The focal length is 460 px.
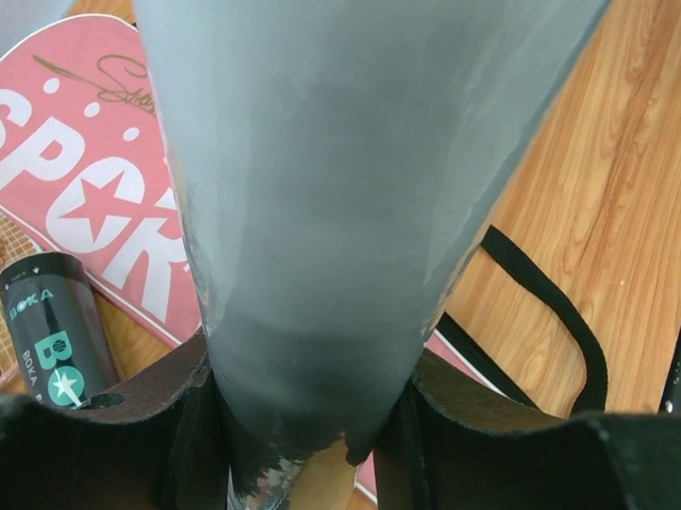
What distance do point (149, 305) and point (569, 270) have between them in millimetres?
328

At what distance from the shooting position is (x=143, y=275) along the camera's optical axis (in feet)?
1.263

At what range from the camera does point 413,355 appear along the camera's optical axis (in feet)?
0.277

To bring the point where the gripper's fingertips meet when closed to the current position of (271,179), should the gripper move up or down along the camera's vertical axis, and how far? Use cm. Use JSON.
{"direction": "up", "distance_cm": 2.8}

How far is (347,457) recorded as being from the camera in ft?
0.348

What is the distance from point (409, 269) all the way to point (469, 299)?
296mm

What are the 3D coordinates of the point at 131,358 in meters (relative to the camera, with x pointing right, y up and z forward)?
(-0.176, -0.087, 0.373)

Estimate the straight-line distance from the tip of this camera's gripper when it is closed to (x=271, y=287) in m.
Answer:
0.084

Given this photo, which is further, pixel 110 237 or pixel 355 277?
pixel 110 237

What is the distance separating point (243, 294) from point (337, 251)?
18mm

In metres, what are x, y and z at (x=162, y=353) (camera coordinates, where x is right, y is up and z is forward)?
(-0.148, -0.082, 0.372)

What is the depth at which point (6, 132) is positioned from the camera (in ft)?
1.543

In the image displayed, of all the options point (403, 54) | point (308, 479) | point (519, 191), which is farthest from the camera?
point (519, 191)

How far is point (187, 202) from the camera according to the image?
65 millimetres

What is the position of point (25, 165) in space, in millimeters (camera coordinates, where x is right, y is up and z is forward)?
(-328, 94, 454)

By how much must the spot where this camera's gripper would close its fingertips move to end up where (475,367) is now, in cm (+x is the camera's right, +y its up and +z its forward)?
(10.2, -5.7, 16.7)

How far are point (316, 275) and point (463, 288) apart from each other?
304 mm

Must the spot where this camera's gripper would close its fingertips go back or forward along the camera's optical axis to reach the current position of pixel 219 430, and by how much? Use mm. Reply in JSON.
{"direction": "back", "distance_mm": 47}

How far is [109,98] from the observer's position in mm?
472

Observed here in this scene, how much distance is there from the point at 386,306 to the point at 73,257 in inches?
15.20

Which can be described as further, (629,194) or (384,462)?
(629,194)

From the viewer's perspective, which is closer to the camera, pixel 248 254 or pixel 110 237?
pixel 248 254

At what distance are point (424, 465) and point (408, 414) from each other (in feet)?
0.040

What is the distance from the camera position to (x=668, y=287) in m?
0.327

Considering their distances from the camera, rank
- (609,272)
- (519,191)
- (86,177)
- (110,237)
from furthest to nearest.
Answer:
(86,177) → (110,237) → (519,191) → (609,272)

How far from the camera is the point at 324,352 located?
0.244 feet

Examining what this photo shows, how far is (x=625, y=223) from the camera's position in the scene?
34.8 cm
